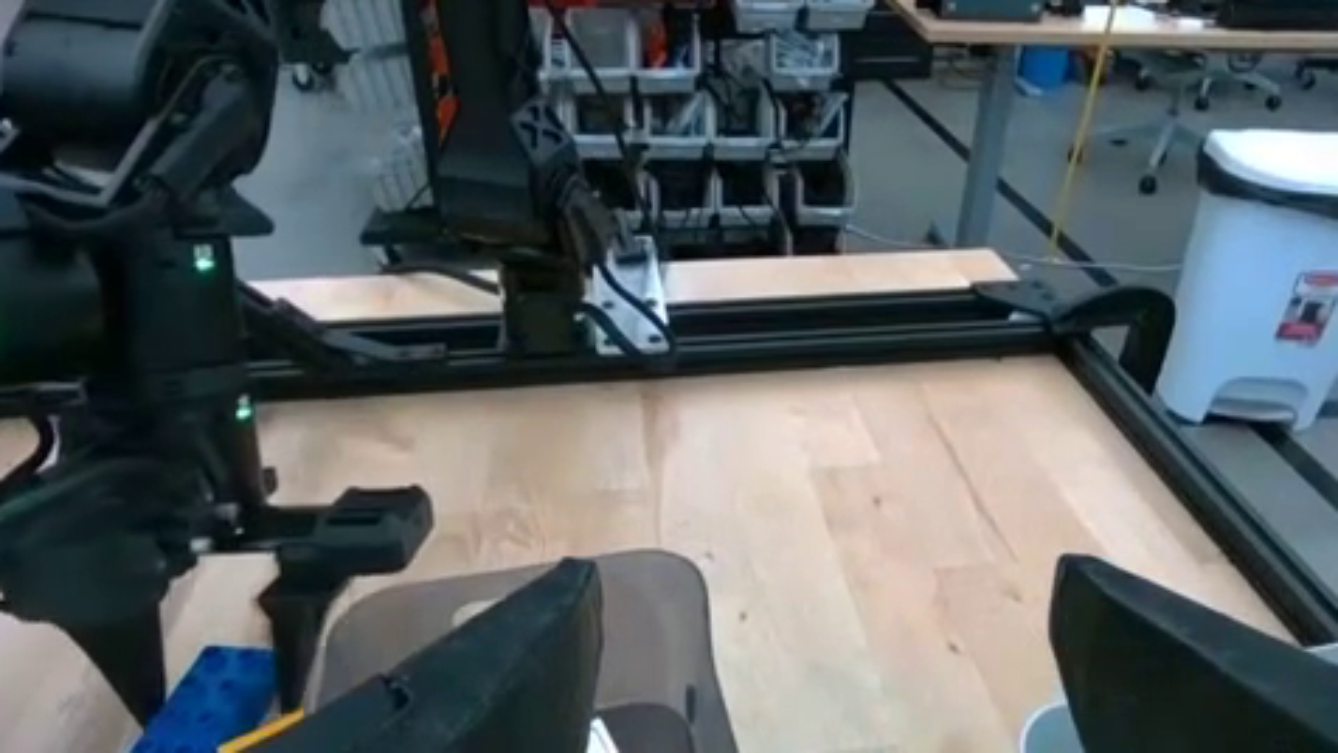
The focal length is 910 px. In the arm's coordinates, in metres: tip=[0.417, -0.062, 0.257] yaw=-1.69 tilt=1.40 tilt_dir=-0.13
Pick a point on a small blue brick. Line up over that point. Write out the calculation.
Small blue brick: at (215, 709)
Going straight down, the gripper lands: below the picture
Gap right in the picture ≈ -0.222 m
Gap up in the picture ≈ 0.178 m
Picture right, in the arm's axes = (cos(yaw), sin(yaw)) = (cos(-1.69), sin(-1.69)) = (-0.119, -0.993)
Picture up, in the arm's axes = (-sin(yaw), cos(yaw)) = (0.993, -0.119)
Move = gap right × picture right + gap up × picture up = -0.222 × (-0.119, -0.993) + 0.178 × (0.993, -0.119) = (0.203, 0.199) m
Target = tip + move = (0.417, -0.062) + (0.203, 0.199) = (0.620, 0.137) m
Distance to move = √(0.203² + 0.199²) = 0.284 m
Already lined up (within 0.02 m)? 0.284 ≥ 0.02, so no
